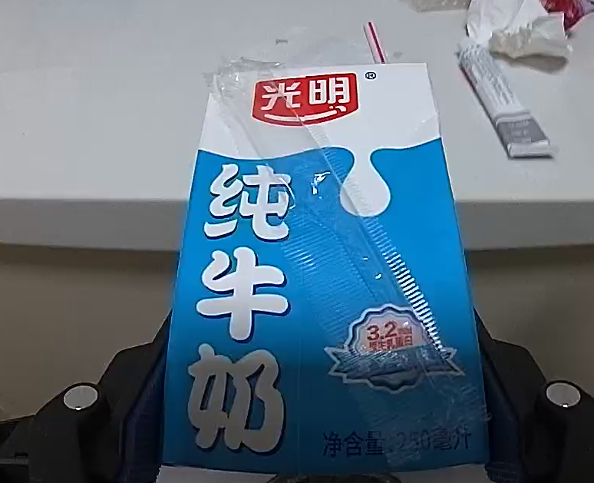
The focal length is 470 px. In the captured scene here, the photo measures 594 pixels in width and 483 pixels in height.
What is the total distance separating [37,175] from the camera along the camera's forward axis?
0.214 m

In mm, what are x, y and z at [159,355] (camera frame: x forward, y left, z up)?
(92, 28, -24)

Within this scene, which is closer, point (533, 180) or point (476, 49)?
point (533, 180)

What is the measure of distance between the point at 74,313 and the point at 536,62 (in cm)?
38.7

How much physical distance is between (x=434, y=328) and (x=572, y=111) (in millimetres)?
241

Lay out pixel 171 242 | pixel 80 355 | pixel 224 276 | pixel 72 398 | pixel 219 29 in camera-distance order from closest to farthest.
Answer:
pixel 72 398 < pixel 224 276 < pixel 171 242 < pixel 219 29 < pixel 80 355

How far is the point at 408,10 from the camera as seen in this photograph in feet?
1.094

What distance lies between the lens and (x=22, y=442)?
6.9 cm

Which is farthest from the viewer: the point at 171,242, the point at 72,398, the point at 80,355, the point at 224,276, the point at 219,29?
the point at 80,355

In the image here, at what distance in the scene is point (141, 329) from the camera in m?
0.342

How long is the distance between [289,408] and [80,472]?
0.130 feet

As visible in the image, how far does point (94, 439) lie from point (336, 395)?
44 millimetres

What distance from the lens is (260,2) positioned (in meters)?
0.334

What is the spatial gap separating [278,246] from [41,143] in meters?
0.194

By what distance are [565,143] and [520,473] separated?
226 mm

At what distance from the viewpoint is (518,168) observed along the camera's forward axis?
220 mm

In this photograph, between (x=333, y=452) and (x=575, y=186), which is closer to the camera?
(x=333, y=452)

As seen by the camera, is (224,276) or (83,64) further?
(83,64)

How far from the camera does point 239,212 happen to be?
107mm

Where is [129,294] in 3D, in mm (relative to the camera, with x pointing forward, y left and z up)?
(302, 112, -37)

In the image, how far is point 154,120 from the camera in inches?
9.45

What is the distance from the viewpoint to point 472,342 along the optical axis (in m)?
0.087

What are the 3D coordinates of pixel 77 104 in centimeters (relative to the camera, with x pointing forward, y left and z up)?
(25.1, 13.2, 7.8)
